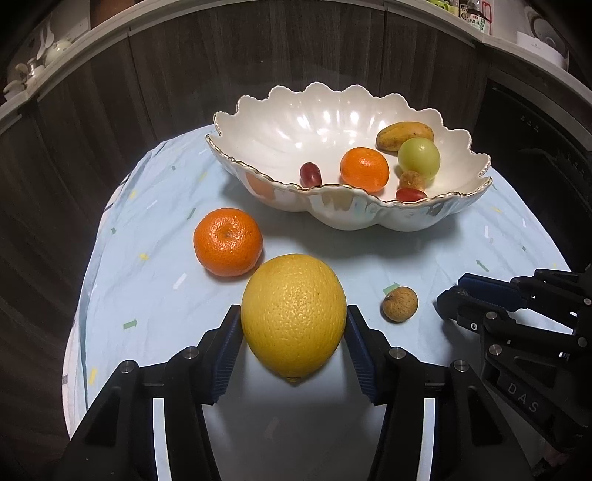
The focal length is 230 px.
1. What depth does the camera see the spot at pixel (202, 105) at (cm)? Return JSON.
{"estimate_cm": 42.3}
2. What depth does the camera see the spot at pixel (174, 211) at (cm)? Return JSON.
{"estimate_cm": 20.0}
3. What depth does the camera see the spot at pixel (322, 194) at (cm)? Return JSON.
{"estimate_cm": 11.5}
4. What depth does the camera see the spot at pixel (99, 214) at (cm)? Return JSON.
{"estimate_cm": 55.0}
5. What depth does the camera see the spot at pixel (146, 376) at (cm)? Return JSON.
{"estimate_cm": 6.4}
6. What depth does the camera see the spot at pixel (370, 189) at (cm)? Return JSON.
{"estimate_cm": 19.0}
